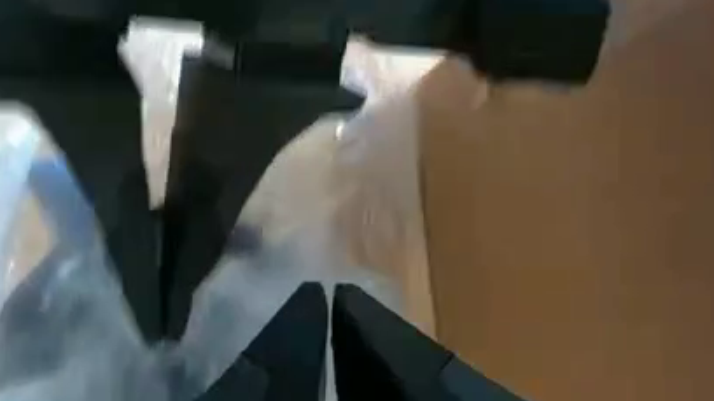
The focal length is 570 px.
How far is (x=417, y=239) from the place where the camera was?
0.816ft

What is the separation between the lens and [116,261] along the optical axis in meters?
0.108

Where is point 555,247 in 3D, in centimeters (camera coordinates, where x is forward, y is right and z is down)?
(20.0, 6.6, 1.6)

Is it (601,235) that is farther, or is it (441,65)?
(441,65)

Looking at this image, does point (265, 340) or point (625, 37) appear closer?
point (265, 340)

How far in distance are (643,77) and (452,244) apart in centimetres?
9.8

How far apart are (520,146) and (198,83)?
0.146 metres

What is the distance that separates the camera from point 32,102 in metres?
0.084

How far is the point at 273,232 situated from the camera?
22.6cm

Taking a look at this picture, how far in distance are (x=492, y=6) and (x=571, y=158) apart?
0.106m

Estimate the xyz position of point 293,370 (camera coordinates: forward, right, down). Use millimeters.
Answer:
(69, -8, 21)

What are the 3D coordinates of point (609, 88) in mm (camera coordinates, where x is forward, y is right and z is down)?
(183, 76, -34)

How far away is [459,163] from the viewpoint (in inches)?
9.53

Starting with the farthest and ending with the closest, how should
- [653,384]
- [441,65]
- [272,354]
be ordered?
[441,65]
[653,384]
[272,354]

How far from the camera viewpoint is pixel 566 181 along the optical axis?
0.647 ft

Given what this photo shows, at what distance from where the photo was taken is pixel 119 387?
19.3 cm

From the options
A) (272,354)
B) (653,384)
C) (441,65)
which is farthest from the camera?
(441,65)

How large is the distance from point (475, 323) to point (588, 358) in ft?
0.169

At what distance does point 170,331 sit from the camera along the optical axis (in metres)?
0.122

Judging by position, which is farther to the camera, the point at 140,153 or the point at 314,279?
the point at 314,279

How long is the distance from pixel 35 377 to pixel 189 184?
131mm

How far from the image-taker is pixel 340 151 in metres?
0.243

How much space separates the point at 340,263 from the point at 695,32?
0.457ft
